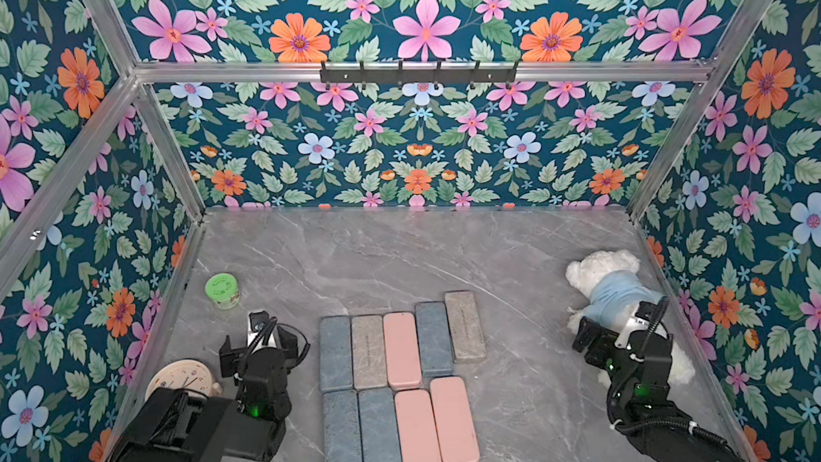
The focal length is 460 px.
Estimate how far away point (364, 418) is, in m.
0.851
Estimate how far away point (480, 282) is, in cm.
107.8
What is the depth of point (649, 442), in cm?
62.6
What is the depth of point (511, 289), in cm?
107.4
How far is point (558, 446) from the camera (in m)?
0.848
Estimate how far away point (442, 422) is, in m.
0.850
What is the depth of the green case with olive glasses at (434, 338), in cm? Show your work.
Opposite edges: (428, 301), (439, 376)
Real size: about 16.5 cm
Size in pixels = sqrt((439 - 428)^2 + (376 - 301)^2) = 76 px
Distance from the camera = focal length * real size / size in pixels = 460 * 16.5 / 76 = 99.9 cm
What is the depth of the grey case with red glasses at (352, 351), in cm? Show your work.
Opposite edges: (351, 315), (353, 387)
Real size: about 15.3 cm
Size in pixels = sqrt((353 - 351)^2 + (387 - 315)^2) = 72 px
Distance from the camera = focal length * real size / size in pixels = 460 * 15.3 / 72 = 97.8 cm
